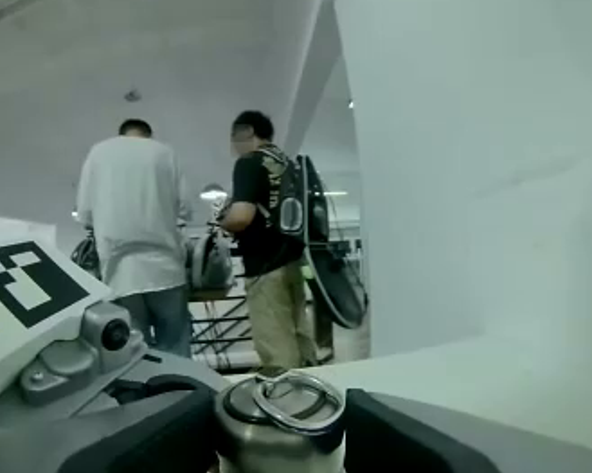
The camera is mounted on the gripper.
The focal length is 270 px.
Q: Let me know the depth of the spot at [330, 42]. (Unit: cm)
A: Looks like 146.4 cm.
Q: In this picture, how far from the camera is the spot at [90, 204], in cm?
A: 110.2 cm from the camera.
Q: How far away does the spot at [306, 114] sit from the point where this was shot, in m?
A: 2.396 m from the camera.
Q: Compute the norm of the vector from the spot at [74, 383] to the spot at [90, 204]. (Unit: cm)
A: approx 136.9 cm
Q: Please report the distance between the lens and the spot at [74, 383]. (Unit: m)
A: Approximately 0.084 m.
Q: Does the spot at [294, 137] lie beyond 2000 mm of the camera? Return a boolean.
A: True
